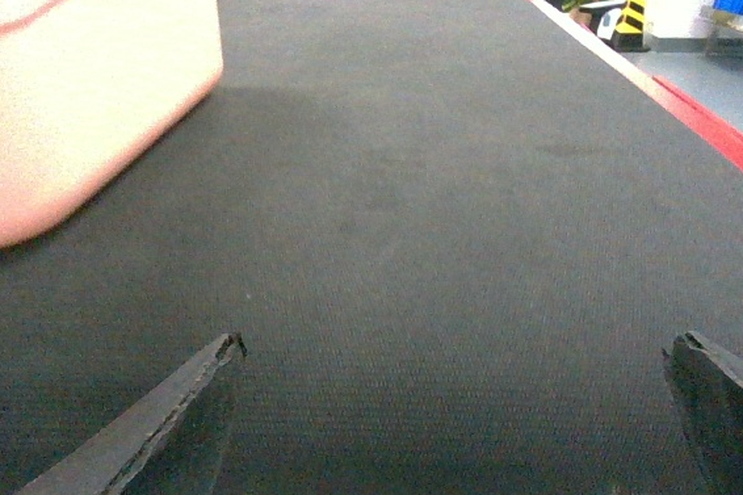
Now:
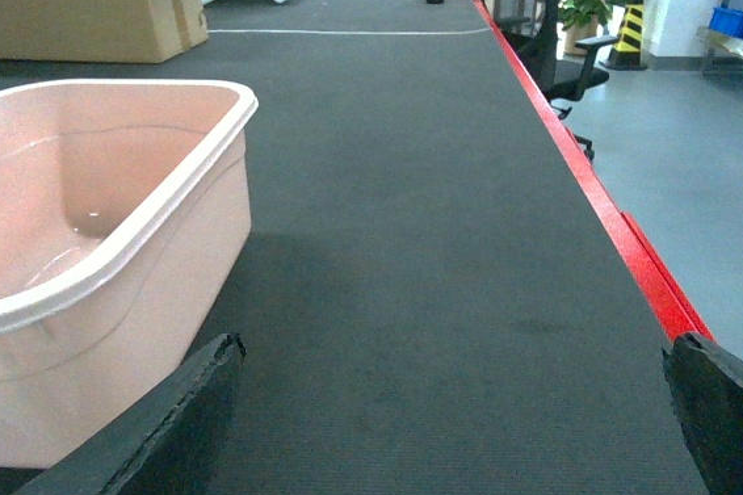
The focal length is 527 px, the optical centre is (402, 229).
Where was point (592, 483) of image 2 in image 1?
[655, 274]
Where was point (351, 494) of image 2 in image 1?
[331, 283]
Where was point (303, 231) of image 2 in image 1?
[286, 86]
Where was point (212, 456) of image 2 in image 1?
on the gripper
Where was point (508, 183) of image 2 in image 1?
[521, 59]
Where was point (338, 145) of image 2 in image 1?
[329, 35]
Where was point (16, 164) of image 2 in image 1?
out of view
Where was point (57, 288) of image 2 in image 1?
out of view
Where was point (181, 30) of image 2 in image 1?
out of view
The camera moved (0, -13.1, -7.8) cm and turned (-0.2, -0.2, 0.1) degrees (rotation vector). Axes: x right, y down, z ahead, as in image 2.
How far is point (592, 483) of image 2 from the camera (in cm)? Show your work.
Same point in image 1: (655, 274)
Lens distortion: small
Corrected for the turn = (655, 274) rotated by (0.2, 0.2, -0.1) degrees = (657, 272)
Shift in y = 272 - 483 = -211 px
Pixels from centre = 272 - 229 = 43 px
Depth = (focal length · move down - pixels from centre · move ahead) / shift = (527 · (-13.1) - 43 · (-7.8)) / (-211) = (-6903.7 - (-335.4)) / (-211) = -6568.3 / (-211) = 31.1 cm
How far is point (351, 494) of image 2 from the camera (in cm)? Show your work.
Same point in image 1: (331, 283)
Lens distortion: small
Corrected for the turn = (331, 283) rotated by (0.2, 0.2, -0.1) degrees = (333, 281)
Shift in y = 281 - 494 = -213 px
Pixels from centre = 281 - 229 = 52 px
Depth = (focal length · move down - pixels from centre · move ahead) / shift = (527 · (-13.1) - 52 · (-7.8)) / (-213) = (-6903.7 - (-405.6)) / (-213) = -6498.1 / (-213) = 30.5 cm
